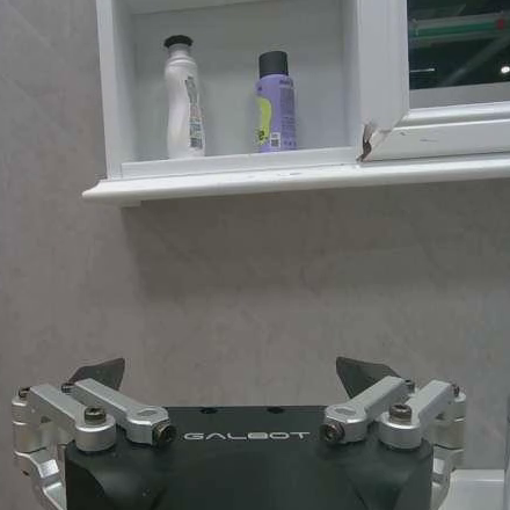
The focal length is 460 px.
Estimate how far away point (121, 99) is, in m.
0.396
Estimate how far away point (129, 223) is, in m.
0.464
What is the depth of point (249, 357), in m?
0.461
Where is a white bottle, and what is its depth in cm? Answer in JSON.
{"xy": [184, 99], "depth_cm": 39.5}
